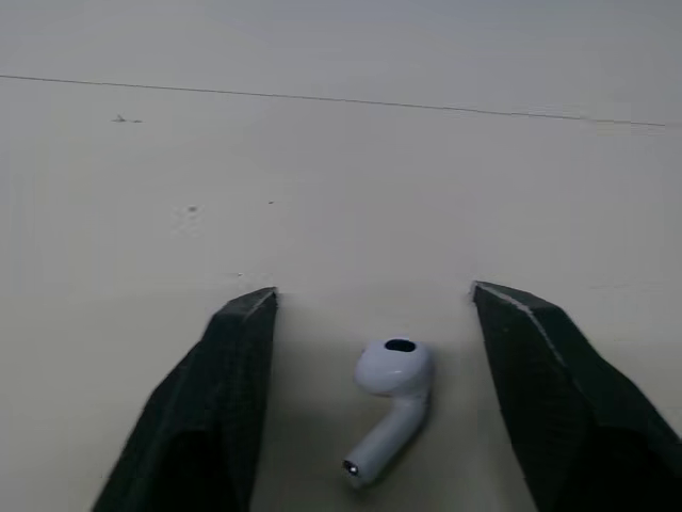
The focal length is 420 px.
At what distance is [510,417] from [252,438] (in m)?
0.048

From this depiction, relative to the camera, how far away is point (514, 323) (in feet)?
0.261

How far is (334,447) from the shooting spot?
8.5cm

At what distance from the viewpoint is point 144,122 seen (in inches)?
5.90

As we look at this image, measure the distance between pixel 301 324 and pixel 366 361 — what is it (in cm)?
2.0

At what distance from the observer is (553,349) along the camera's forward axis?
67mm

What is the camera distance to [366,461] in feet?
0.257

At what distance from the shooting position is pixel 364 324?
0.333 feet

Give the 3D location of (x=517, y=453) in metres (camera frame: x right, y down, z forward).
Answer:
(0.032, 0.036, 0.075)

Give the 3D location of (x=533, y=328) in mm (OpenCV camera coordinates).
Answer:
(34, 12, 72)

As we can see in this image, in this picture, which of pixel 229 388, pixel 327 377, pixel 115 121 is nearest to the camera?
pixel 229 388

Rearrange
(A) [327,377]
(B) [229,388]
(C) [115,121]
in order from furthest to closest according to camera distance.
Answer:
(C) [115,121]
(A) [327,377]
(B) [229,388]

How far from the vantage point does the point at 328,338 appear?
3.91 inches

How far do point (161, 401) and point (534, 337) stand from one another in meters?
0.062

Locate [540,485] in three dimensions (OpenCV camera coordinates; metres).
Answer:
(0.034, 0.039, 0.070)

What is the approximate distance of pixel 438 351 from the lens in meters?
0.098

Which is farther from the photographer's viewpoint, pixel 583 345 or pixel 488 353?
pixel 488 353

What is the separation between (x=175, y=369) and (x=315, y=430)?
0.034 m

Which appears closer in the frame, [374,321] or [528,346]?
[528,346]

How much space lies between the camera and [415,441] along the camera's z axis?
8.7 centimetres

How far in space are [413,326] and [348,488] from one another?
0.038 m
